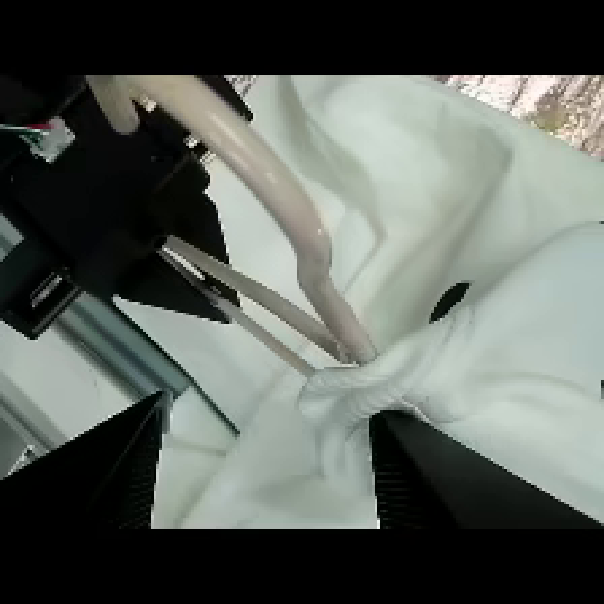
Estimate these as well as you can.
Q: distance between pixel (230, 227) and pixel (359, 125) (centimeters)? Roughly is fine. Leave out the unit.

12

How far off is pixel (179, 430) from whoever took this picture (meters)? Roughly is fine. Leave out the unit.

0.49

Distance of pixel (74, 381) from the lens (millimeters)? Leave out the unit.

529

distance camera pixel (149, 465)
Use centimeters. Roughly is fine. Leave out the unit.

17

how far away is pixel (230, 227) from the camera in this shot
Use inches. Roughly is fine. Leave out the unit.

18

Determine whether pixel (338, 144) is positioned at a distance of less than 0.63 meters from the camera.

yep

